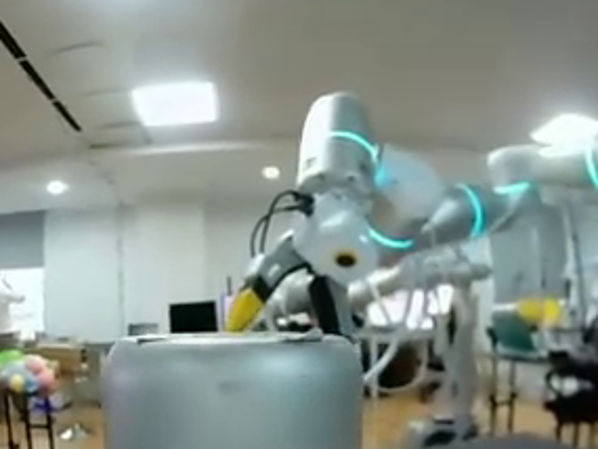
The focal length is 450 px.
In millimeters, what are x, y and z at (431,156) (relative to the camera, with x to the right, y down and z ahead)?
(1368, -728, 4443)

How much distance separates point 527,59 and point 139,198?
4.037m

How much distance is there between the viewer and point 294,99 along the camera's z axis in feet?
11.130

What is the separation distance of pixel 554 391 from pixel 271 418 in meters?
2.696

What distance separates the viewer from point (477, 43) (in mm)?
2613

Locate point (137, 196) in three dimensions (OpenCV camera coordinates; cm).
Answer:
(-178.0, -34.8, 472.8)

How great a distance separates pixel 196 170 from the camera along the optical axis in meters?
4.377

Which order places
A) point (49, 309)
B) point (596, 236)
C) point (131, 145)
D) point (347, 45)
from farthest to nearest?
point (596, 236), point (49, 309), point (131, 145), point (347, 45)

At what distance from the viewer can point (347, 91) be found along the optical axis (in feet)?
10.875

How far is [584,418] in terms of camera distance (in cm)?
188.9

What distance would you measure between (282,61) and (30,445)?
292.2 centimetres

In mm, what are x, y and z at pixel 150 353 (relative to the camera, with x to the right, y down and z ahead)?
(-26, 22, 71)

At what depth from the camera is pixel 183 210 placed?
15.664ft

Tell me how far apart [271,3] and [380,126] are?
195.8 cm

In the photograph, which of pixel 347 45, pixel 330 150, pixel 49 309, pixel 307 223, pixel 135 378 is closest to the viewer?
pixel 135 378

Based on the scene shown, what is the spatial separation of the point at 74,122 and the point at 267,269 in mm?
3387

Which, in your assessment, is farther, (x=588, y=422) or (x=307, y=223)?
(x=588, y=422)

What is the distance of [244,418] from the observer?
0.222 ft

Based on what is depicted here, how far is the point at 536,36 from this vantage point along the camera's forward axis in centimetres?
245.9

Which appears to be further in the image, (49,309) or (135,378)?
(49,309)

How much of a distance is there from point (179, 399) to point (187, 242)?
478.0 centimetres

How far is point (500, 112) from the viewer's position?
11.948 ft

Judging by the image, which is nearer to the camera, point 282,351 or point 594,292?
point 282,351
